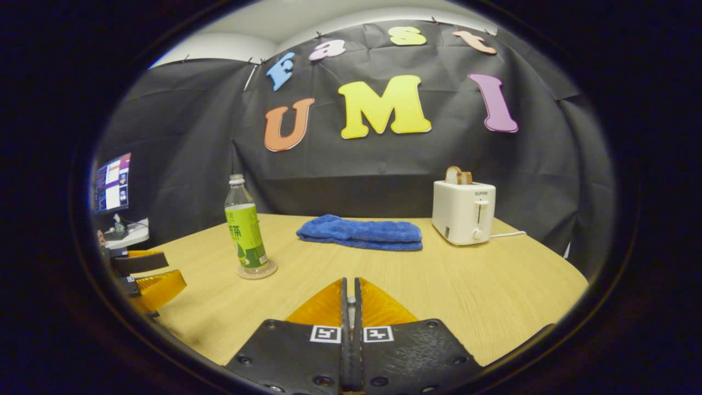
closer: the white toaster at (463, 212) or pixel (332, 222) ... the white toaster at (463, 212)
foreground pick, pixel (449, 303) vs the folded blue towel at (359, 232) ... pixel (449, 303)
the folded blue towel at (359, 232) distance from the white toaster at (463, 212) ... 10.0 inches
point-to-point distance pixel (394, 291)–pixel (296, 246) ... 10.9 inches
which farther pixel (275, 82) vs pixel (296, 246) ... pixel (275, 82)
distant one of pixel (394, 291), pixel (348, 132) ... pixel (348, 132)
